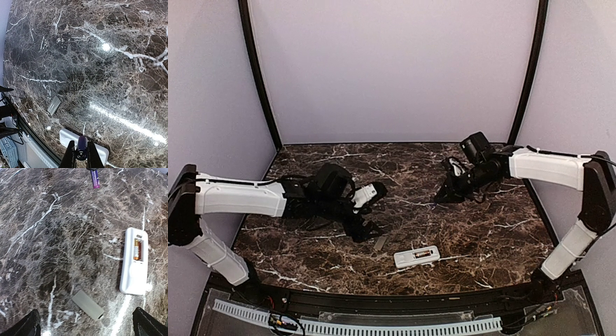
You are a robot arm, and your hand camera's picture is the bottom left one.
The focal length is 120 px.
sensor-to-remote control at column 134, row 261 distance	20.1 centimetres
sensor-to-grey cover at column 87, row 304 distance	18.6 centimetres
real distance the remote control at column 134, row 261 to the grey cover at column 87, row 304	11.1 centimetres
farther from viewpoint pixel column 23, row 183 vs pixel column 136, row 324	Pixel column 23, row 183
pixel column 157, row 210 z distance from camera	27.9 centimetres
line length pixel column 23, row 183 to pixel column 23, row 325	38.4 centimetres
